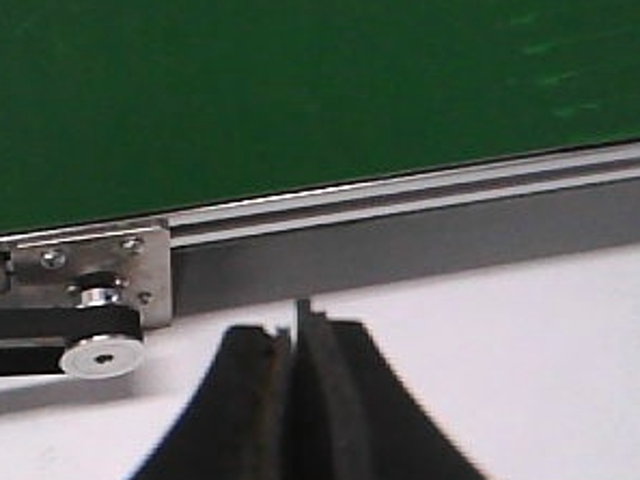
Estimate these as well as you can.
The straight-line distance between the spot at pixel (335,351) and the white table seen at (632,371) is 11.8 inches.
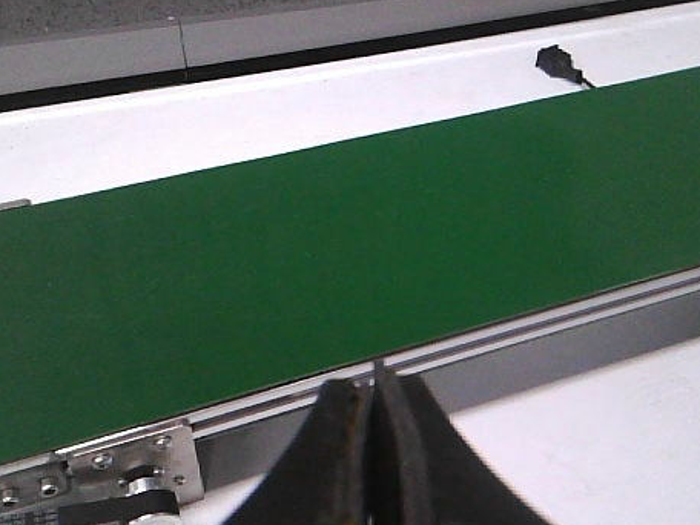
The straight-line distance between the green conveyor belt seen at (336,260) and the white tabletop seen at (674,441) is 7.8 inches.
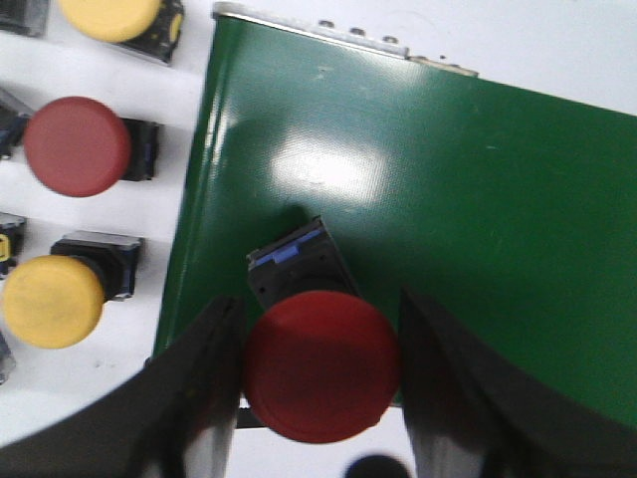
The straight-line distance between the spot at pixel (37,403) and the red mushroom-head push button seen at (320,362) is 9.2 inches.
